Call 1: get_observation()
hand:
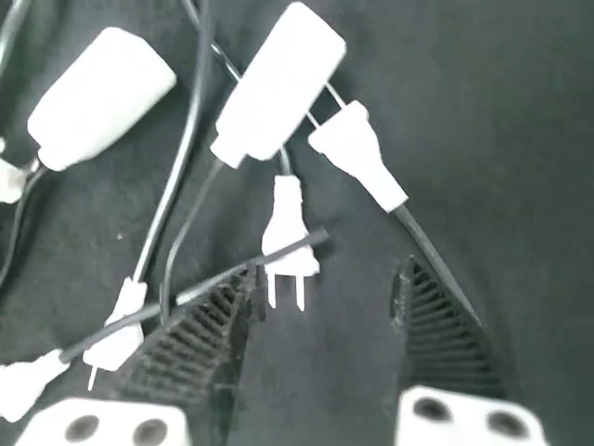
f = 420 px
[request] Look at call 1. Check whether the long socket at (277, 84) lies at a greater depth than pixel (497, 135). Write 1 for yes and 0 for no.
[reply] 0
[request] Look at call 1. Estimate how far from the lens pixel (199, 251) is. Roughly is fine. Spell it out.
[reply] Seven inches.
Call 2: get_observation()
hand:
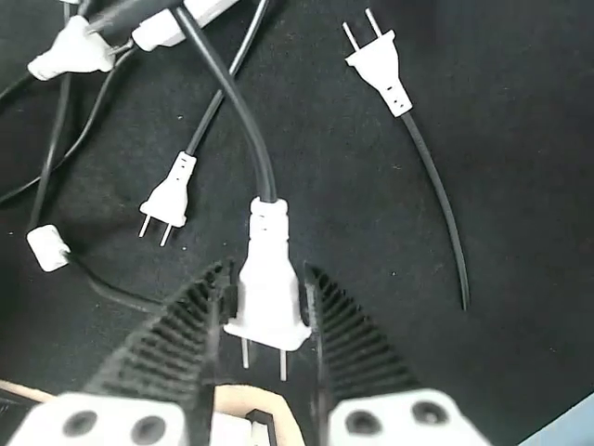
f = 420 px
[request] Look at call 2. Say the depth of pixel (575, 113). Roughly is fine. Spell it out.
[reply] Nine inches.
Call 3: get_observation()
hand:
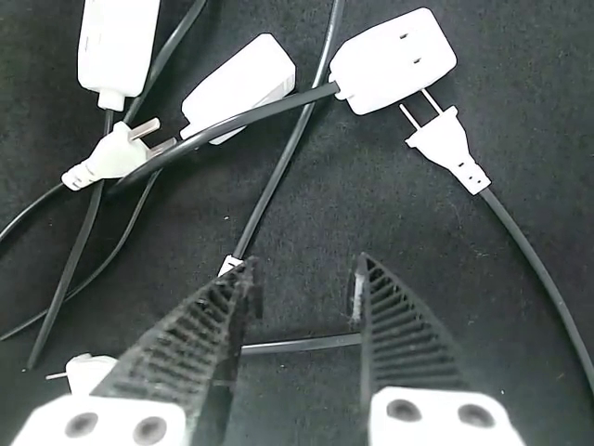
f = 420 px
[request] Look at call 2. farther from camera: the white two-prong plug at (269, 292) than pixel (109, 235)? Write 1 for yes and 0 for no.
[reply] 0
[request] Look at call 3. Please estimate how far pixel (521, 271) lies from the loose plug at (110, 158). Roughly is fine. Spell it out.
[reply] Eight inches.
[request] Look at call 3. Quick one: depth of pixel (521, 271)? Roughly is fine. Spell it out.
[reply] Eight inches.
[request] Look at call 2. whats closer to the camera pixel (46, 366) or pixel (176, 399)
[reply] Pixel (176, 399).
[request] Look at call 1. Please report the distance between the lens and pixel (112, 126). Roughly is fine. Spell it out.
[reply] Six inches.
